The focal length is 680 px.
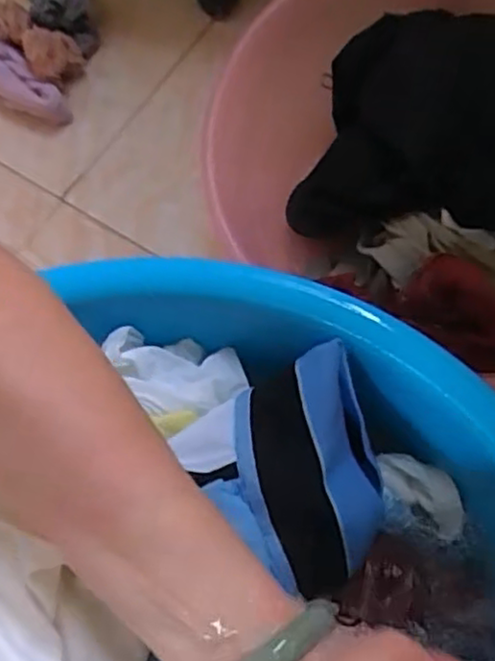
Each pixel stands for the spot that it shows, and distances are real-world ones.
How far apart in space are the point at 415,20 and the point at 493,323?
0.248 metres

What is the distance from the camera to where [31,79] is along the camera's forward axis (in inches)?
25.05

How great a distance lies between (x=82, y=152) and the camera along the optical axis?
0.629 meters

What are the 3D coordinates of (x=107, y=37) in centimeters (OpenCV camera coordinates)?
(-12.6, -26.7, 66.9)

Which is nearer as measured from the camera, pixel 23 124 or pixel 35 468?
pixel 35 468

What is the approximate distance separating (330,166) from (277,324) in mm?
216

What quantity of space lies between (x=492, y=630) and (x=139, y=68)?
568 mm

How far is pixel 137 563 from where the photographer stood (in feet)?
0.837

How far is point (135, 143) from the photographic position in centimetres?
64.1

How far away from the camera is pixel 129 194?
2.090ft

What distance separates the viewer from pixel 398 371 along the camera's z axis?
0.361m

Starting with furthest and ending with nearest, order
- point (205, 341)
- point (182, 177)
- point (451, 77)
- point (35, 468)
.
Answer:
point (182, 177)
point (451, 77)
point (205, 341)
point (35, 468)

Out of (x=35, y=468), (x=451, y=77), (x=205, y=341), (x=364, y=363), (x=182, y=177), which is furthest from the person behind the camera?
(x=182, y=177)

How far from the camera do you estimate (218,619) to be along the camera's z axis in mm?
251

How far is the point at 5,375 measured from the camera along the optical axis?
25.1 cm

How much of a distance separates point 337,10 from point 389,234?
185 millimetres

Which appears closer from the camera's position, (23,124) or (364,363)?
(364,363)

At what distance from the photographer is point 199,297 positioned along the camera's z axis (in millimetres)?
383

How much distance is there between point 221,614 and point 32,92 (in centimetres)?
52.4

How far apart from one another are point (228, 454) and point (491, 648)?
185 mm

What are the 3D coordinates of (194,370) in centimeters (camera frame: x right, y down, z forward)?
(-3.0, 2.4, 40.2)

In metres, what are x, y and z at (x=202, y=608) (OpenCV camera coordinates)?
(-0.017, 0.106, 0.252)

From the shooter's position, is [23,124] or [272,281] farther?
[23,124]
